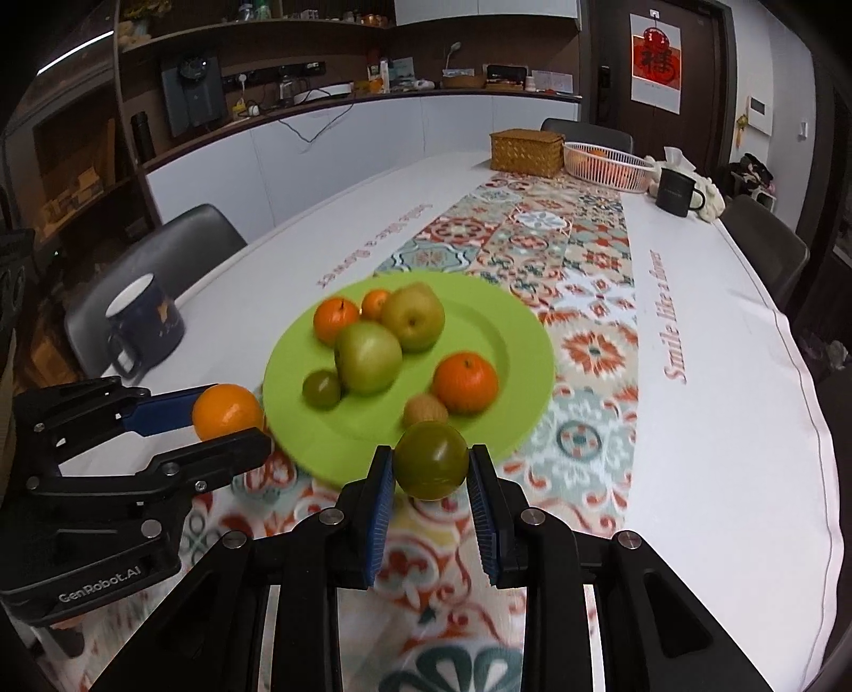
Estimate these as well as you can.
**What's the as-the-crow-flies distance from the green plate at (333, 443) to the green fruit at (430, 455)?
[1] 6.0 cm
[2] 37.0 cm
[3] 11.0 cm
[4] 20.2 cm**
[3] 11.0 cm

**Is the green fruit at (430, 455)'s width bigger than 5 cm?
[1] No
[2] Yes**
[1] No

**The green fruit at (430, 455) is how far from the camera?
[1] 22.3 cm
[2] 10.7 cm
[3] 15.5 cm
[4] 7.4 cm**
[2] 10.7 cm

